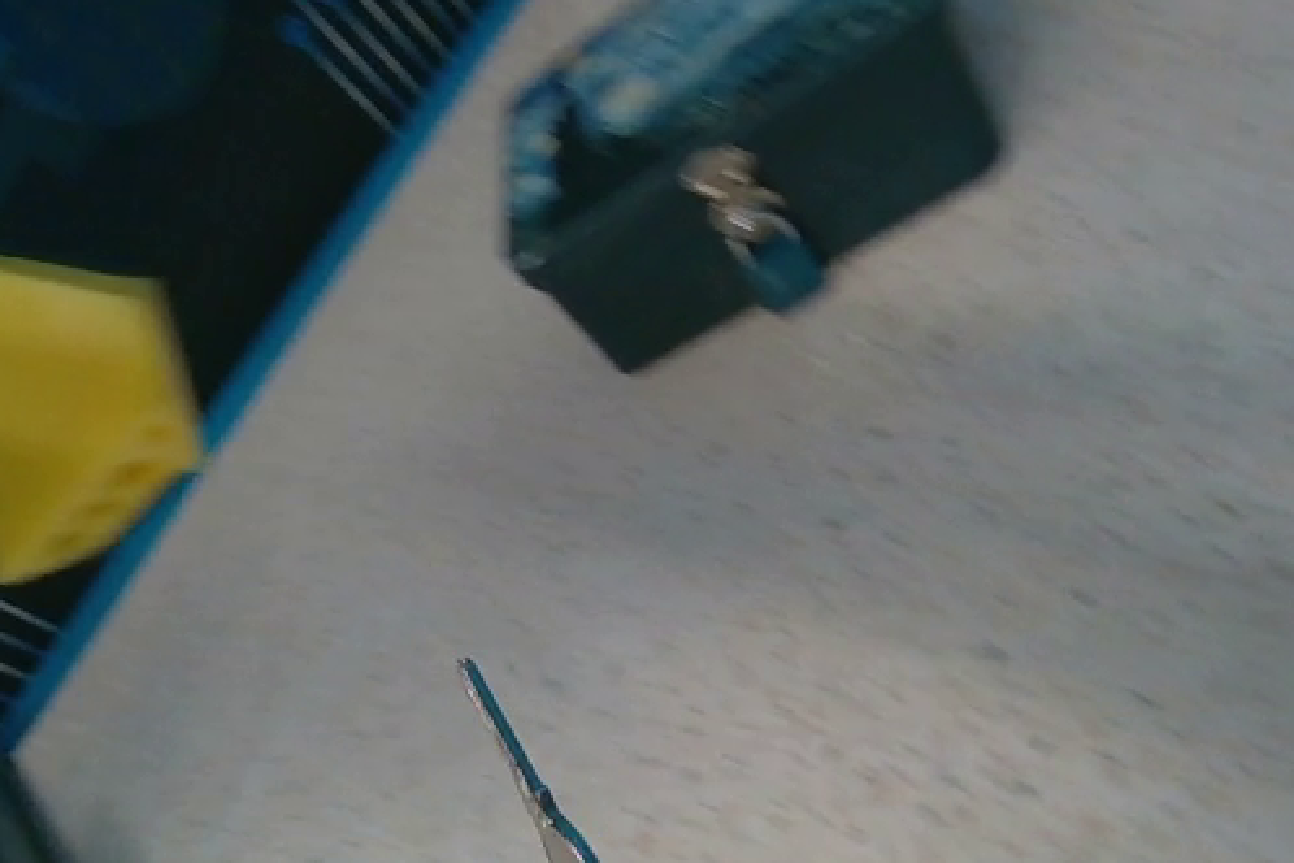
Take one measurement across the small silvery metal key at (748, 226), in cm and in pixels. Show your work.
Real span ≈ 2.3 cm
Edges: (726, 241), (782, 205)
Span in pixels = √((782 - 726)² + (241 - 205)²) = 67 px
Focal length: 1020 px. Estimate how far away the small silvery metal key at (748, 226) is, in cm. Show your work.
Distance from the camera = focal length · real span / span in pixels = 1020 · 2.3 / 67 = 35.0 cm
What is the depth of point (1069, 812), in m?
0.242
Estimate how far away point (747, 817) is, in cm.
29.4
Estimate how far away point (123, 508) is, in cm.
17.4
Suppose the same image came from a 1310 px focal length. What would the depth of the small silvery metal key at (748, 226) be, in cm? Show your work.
Distance from the camera = focal length · real span / span in pixels = 1310 · 2.3 / 67 = 45.0 cm
